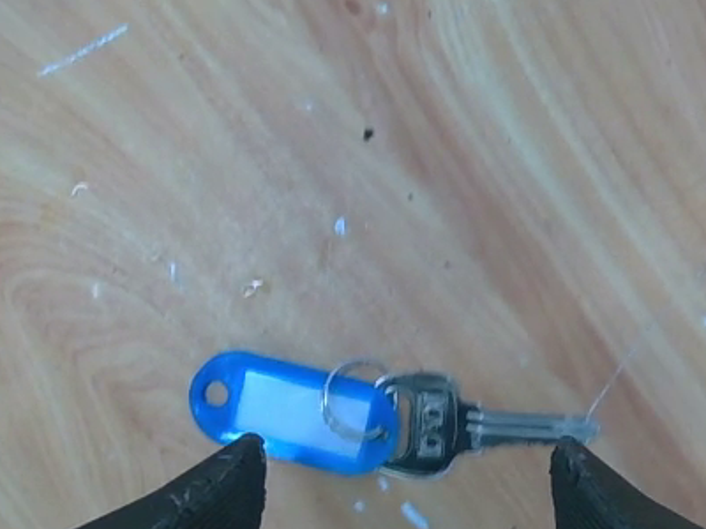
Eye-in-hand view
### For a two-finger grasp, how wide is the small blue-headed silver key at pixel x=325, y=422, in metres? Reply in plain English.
From the image, the width of the small blue-headed silver key at pixel x=325, y=422 is estimated at 0.021 m.

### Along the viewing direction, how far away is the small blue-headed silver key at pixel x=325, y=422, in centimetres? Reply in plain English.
The range from the camera to the small blue-headed silver key at pixel x=325, y=422 is 17.3 cm.

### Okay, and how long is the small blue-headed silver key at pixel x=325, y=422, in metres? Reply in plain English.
The actual length of the small blue-headed silver key at pixel x=325, y=422 is close to 0.049 m.

